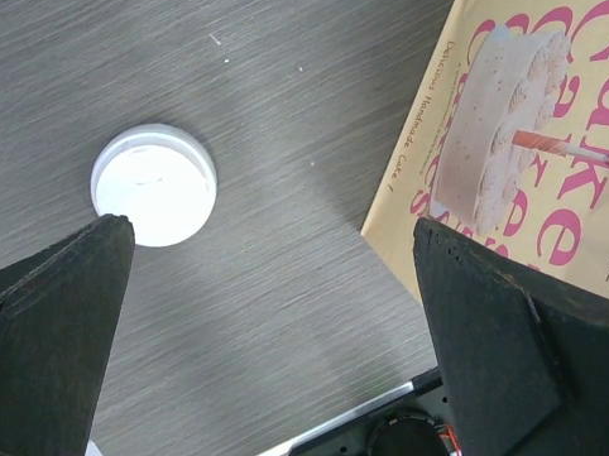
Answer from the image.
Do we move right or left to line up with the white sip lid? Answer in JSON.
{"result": "left"}
